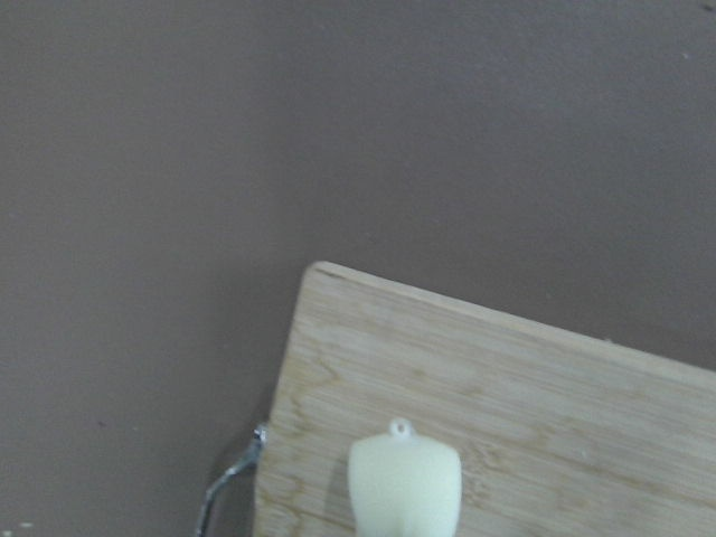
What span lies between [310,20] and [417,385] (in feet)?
0.435

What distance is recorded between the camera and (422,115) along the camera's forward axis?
0.182 metres

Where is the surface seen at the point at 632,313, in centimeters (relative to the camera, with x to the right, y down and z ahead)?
(9.4, 1.6, 17.9)

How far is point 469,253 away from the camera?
0.184m

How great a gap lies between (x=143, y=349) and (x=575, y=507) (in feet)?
0.548

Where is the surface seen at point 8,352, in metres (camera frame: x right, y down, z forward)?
(-0.146, 0.036, 0.214)

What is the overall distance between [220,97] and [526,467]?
0.550 feet

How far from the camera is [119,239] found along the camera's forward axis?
20.2 cm

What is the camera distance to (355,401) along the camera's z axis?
175 millimetres

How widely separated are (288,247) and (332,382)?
0.053 metres

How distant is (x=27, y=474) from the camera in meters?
0.219

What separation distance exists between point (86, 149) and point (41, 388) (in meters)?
0.100

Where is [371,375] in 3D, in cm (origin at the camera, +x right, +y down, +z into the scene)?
(0.4, 3.6, 17.4)

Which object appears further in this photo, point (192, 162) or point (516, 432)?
point (192, 162)

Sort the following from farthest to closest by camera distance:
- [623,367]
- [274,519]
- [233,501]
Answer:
1. [233,501]
2. [274,519]
3. [623,367]

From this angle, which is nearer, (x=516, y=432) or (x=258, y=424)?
(x=516, y=432)

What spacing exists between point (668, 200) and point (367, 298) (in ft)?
0.349

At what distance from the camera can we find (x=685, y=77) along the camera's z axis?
169mm

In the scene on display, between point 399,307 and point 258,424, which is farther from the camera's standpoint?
point 258,424

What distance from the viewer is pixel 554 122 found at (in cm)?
17.6

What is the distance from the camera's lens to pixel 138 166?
0.650ft

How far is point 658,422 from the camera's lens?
163 millimetres

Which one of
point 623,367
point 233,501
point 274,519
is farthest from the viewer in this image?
point 233,501
